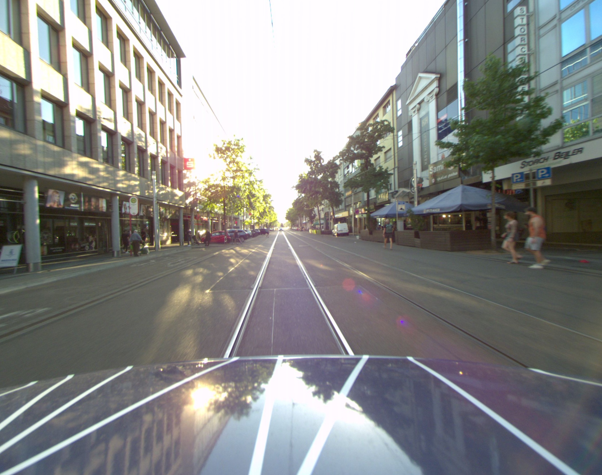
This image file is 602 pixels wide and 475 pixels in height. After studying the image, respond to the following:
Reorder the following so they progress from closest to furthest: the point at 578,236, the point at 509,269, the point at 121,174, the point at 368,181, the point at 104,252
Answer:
1. the point at 509,269
2. the point at 578,236
3. the point at 121,174
4. the point at 104,252
5. the point at 368,181

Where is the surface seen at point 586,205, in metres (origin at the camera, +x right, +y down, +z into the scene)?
(14.48, -1.67, 14.07)

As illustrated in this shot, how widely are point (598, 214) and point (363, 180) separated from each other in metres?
15.7

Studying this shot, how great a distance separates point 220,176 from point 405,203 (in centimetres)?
1829

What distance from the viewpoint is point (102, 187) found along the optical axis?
12.7 m

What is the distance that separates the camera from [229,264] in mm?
11855

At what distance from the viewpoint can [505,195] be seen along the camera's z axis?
15.7 metres

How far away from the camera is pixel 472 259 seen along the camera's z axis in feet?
35.6

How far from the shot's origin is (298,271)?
9477mm

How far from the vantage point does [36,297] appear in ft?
20.8

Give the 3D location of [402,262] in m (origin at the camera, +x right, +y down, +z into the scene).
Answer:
(4.22, 1.03, 11.10)

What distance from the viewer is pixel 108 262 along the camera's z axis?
1254 cm

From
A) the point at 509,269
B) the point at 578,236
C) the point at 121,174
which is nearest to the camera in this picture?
the point at 509,269

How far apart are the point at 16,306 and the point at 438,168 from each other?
21.1 metres

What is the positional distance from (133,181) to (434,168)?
20.5m

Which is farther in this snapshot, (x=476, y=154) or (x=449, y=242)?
(x=449, y=242)

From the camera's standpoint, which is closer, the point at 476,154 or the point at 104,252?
the point at 476,154

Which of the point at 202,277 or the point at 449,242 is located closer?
the point at 202,277

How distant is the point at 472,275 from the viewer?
795 cm

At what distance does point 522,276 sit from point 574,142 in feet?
30.1

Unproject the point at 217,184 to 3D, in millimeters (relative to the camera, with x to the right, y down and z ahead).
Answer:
(-8773, -5470, 25137)

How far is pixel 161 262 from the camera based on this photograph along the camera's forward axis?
13176mm

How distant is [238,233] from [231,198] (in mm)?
4701
